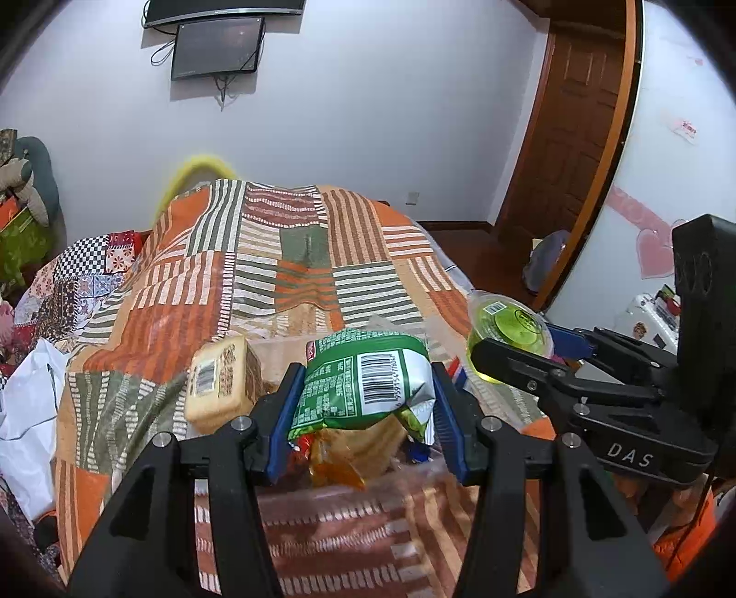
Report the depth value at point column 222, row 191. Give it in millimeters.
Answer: 560
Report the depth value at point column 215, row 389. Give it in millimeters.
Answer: 168
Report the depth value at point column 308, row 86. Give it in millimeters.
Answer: 1055
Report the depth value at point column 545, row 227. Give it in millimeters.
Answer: 1698
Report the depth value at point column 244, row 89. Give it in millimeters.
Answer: 937
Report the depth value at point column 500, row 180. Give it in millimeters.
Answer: 1980
